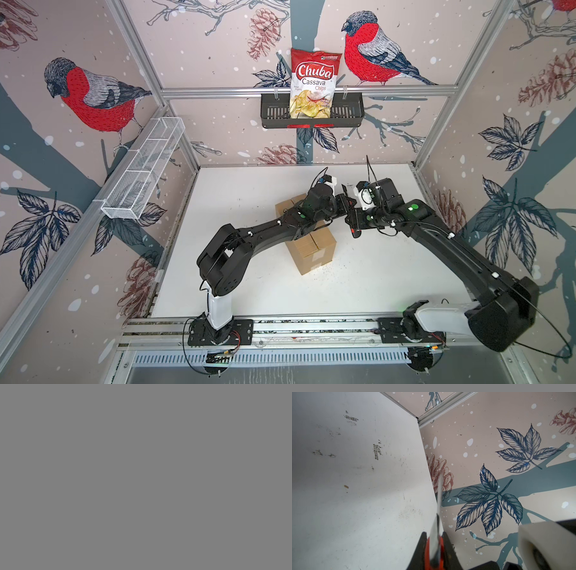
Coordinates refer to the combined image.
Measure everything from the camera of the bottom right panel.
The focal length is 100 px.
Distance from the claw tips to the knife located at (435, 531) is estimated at 0.9 cm.
